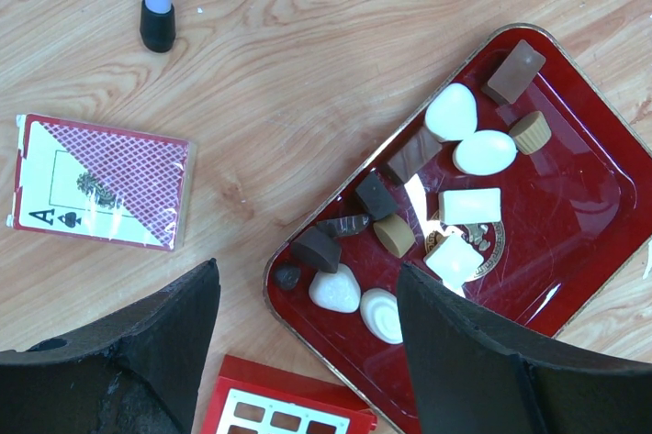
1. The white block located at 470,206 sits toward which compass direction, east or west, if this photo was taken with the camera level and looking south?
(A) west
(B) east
A
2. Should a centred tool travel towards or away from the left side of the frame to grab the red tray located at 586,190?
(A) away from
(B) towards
A
